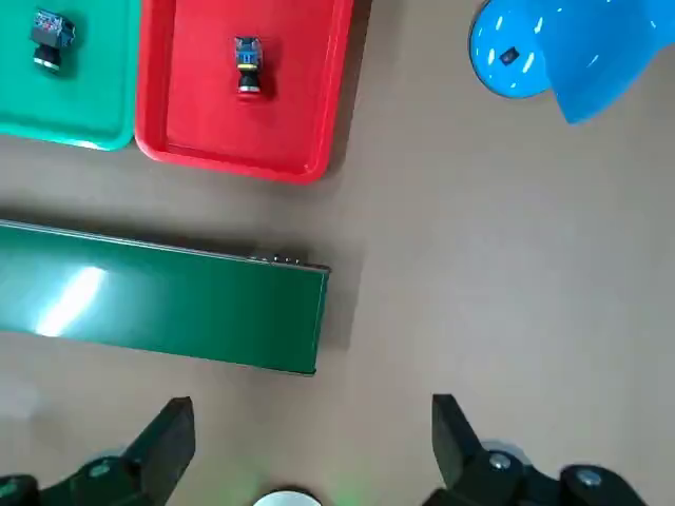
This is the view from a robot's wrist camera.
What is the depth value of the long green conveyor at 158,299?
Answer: 0.556 m
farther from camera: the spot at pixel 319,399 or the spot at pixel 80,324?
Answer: the spot at pixel 319,399
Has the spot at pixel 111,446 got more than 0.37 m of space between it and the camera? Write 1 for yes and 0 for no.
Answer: 1
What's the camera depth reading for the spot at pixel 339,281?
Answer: 0.623 m
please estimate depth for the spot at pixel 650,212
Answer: 0.603 m
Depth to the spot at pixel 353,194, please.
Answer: 0.595 m
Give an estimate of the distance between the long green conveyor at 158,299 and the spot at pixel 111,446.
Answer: 0.322 m
